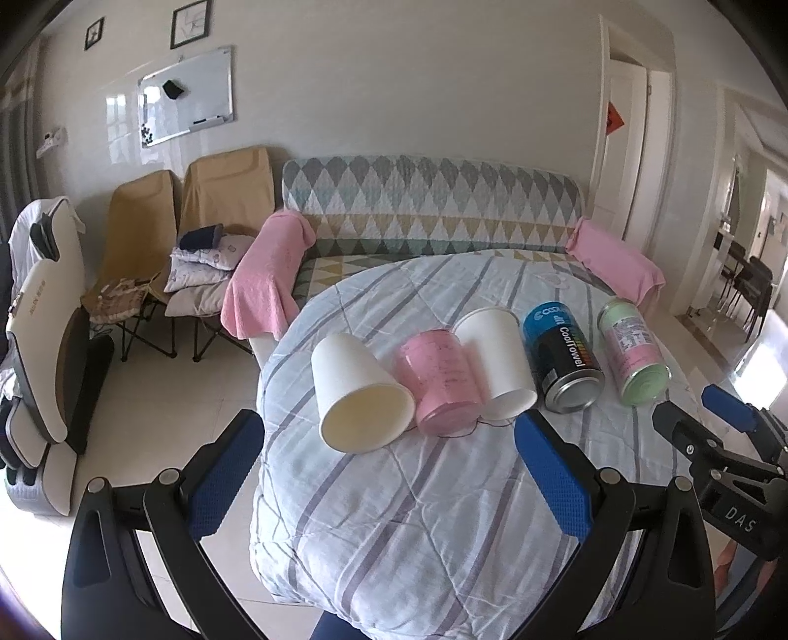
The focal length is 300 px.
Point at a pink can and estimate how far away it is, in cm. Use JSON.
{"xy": [443, 381], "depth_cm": 21.7}
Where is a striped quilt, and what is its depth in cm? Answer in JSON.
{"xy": [418, 516], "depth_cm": 18.0}
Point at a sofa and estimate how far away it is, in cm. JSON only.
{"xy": [433, 206], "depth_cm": 126.8}
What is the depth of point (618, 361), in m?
0.258
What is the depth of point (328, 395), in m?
0.198
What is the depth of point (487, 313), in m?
0.266
